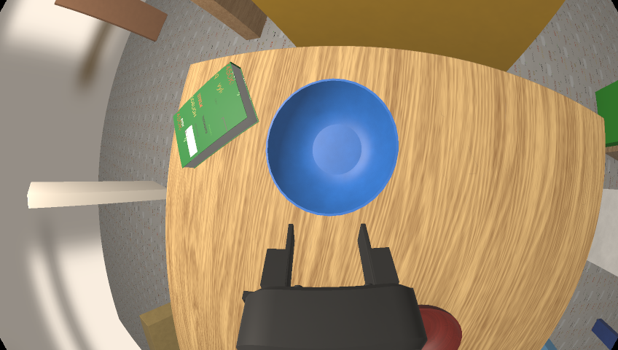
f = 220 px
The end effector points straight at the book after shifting 20 centimeters to the left and 2 centimeters up.
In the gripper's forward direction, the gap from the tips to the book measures 26 centimeters.
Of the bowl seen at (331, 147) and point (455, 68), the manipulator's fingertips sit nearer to the bowl seen at (331, 147).
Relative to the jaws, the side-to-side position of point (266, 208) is 9 centimeters to the left.
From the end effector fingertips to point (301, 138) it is 20 centimeters.
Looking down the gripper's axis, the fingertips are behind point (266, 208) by 17 centimeters.
